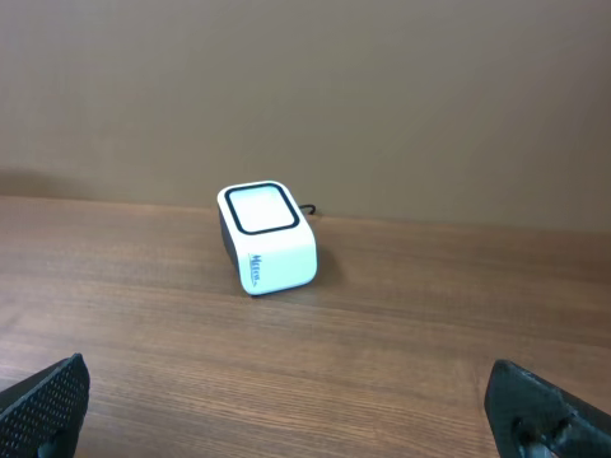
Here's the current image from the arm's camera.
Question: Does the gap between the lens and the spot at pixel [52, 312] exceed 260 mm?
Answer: yes

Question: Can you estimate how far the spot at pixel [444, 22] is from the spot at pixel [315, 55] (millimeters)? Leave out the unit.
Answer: 161

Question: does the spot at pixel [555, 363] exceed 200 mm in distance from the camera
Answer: yes

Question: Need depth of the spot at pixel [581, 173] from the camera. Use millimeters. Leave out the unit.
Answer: 550

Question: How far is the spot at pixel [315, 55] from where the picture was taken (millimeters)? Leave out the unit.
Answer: 538

